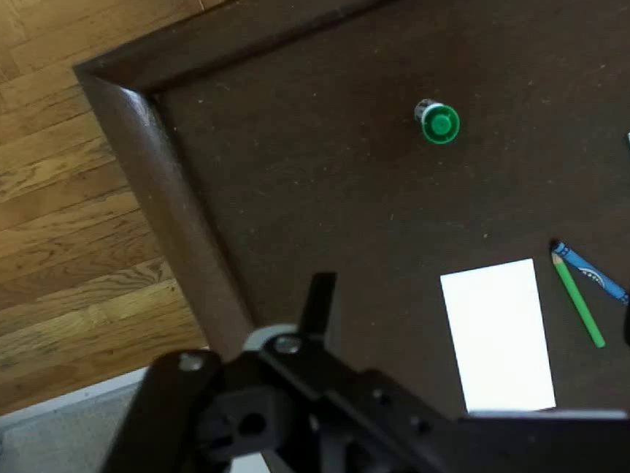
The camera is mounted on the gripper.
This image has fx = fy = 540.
* **nearer to lens (the marker @ (555, 259) / the tiny green cap @ (442, 120)):** The tiny green cap
* **the tiny green cap @ (442, 120) width estimate:** 18 millimeters
